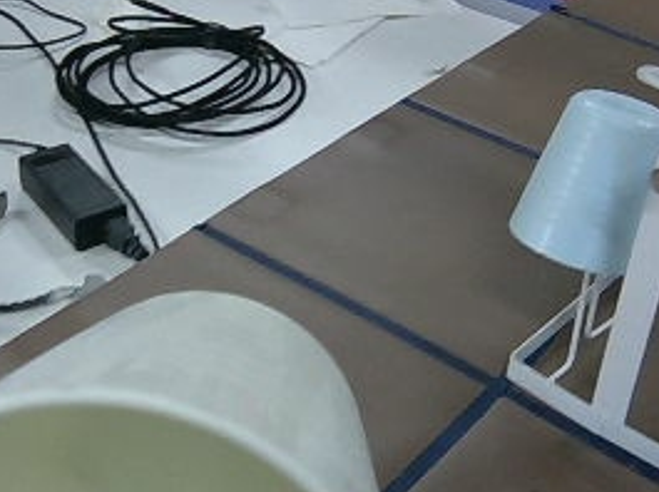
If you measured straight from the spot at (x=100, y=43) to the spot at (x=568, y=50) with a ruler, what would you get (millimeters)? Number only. 447
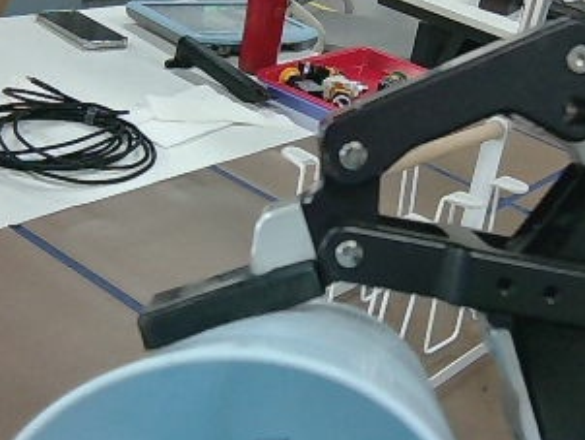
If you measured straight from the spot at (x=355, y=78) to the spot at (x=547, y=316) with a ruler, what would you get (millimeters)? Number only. 1330
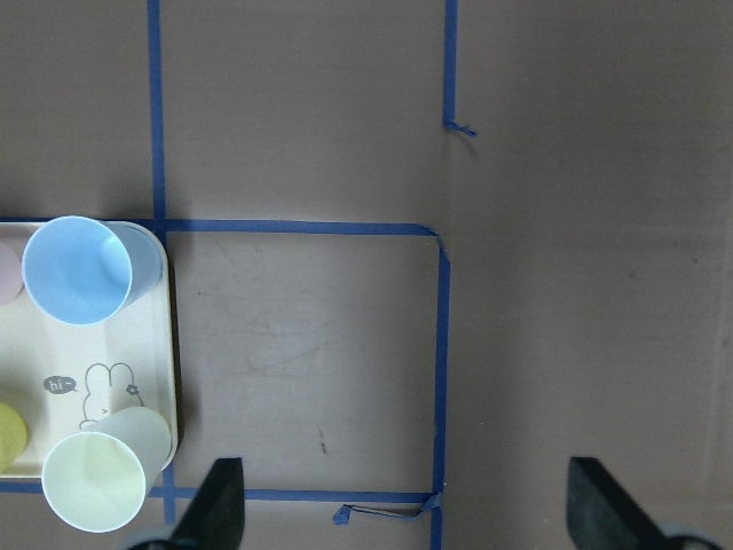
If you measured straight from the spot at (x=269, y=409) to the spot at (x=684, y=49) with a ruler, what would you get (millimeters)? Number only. 452
